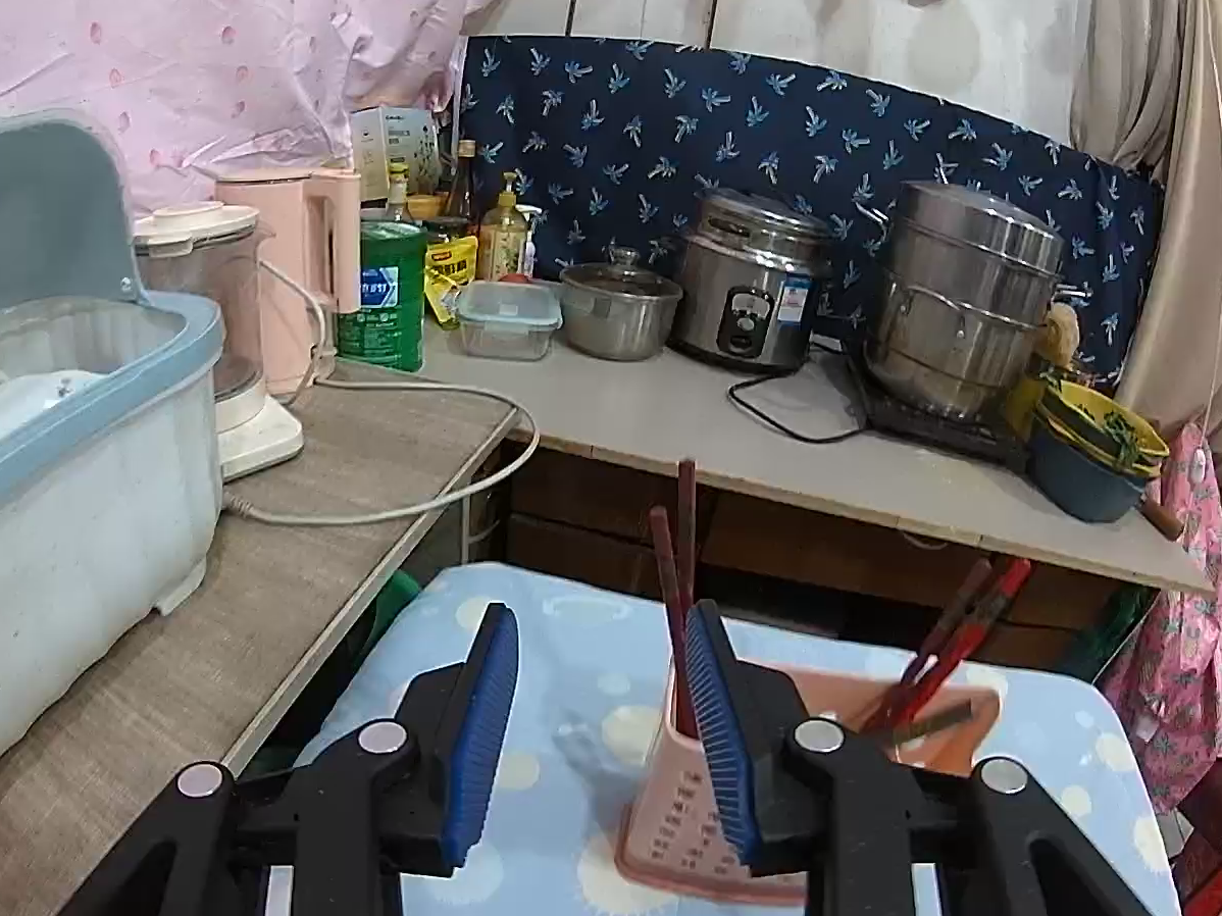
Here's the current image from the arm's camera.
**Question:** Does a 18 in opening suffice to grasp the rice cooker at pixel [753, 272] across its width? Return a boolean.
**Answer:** true

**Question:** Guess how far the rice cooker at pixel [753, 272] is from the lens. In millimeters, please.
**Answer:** 871

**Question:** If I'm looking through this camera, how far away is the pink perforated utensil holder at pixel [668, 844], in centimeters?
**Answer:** 28.5

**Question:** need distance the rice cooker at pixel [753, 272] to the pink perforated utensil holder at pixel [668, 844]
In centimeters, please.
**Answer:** 77.4

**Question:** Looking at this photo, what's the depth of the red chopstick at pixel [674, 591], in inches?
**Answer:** 10.9

